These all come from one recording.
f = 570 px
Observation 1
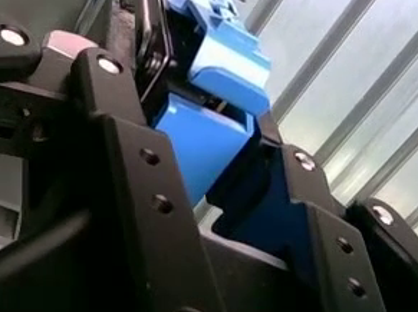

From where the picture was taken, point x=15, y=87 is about 10 cm away.
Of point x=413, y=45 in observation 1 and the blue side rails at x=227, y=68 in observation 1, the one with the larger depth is point x=413, y=45 in observation 1.
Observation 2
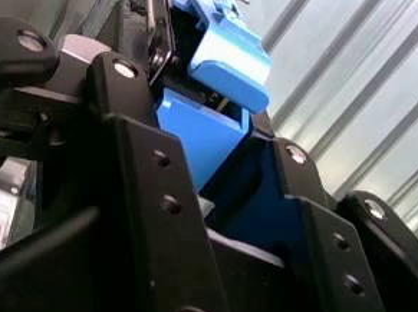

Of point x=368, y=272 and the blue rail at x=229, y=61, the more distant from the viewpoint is the blue rail at x=229, y=61.
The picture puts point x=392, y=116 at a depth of 41 cm.
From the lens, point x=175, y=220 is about 8 cm away.
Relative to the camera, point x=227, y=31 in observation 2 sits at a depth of 14 cm.
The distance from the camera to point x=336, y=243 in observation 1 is 10 cm.
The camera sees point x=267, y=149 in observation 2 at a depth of 13 cm.
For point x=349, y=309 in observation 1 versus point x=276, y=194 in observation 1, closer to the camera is point x=349, y=309 in observation 1.
